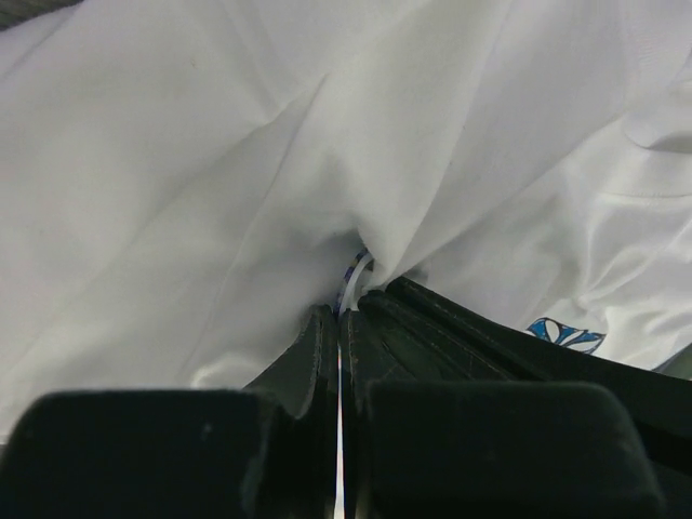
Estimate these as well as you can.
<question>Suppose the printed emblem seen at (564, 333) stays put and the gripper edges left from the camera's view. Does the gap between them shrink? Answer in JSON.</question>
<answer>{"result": "no"}</answer>
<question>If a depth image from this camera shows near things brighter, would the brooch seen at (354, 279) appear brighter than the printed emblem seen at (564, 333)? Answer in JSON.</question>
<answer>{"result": "yes"}</answer>
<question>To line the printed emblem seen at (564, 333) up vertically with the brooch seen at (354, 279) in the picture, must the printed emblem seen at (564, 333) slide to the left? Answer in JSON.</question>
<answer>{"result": "yes"}</answer>
